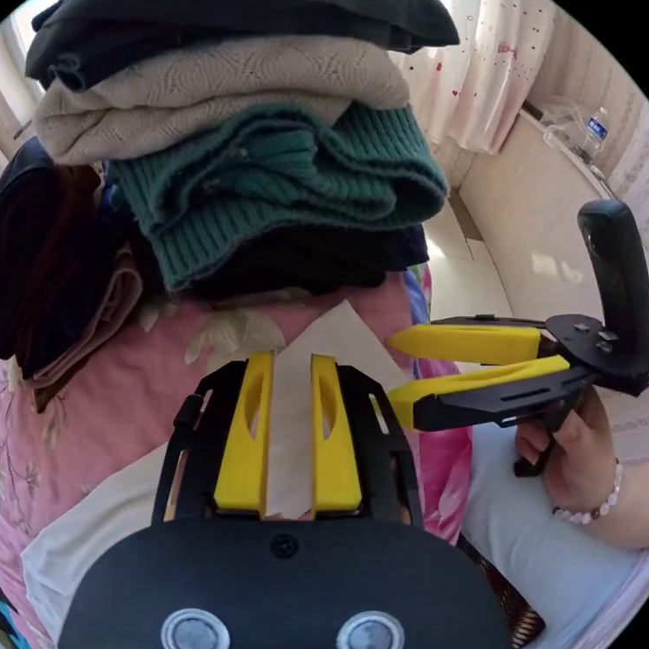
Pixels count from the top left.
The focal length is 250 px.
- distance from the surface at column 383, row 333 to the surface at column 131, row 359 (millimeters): 302
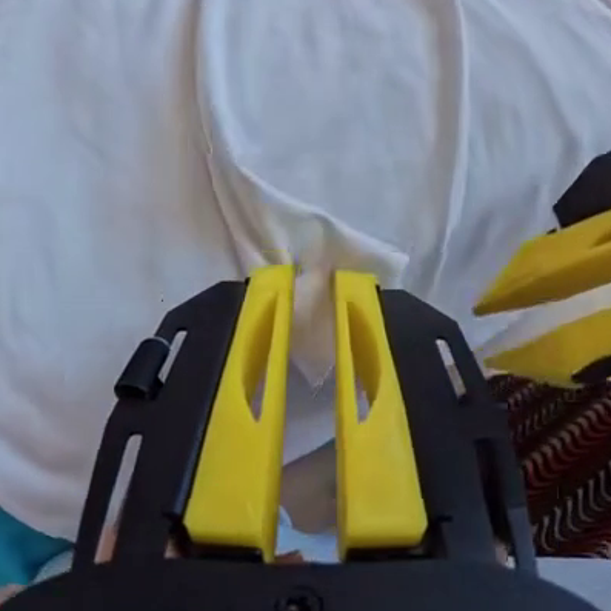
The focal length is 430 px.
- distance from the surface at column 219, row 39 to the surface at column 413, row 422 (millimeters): 224
